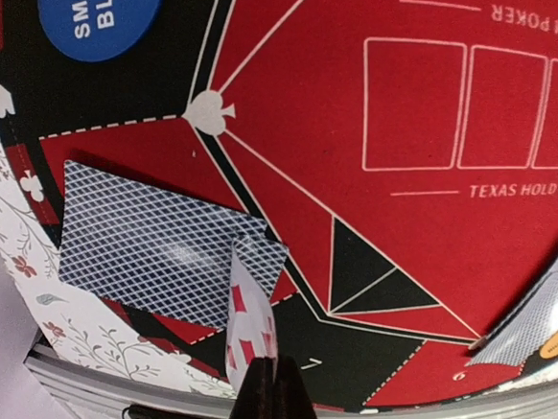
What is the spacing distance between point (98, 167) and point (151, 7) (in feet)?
0.212

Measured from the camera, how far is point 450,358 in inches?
7.04

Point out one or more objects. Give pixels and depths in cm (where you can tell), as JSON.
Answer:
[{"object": "playing card", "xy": [249, 314]}, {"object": "patterned-back card", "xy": [158, 251], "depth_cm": 13.2}, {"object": "blue button", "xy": [102, 11], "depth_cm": 8.0}]

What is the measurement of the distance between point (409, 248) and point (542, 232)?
7.3 centimetres

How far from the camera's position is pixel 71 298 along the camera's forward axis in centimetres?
16.5

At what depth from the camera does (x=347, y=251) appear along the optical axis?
0.432 feet

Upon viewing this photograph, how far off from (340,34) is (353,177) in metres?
0.049

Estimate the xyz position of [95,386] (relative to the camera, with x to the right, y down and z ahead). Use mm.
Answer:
(-172, 168, 243)

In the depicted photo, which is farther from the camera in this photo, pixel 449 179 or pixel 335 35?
pixel 449 179

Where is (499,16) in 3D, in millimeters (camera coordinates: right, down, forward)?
(73, -63, 78)

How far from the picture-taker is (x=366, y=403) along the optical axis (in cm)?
21.1

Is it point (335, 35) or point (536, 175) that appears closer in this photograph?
point (335, 35)

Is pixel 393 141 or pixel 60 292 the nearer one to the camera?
pixel 393 141

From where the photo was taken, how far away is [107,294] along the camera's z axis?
0.151 metres

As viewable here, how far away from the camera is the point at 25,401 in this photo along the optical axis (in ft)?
0.769

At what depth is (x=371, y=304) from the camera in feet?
0.488

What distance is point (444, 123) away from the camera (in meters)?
0.100

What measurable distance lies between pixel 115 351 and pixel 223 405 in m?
0.110
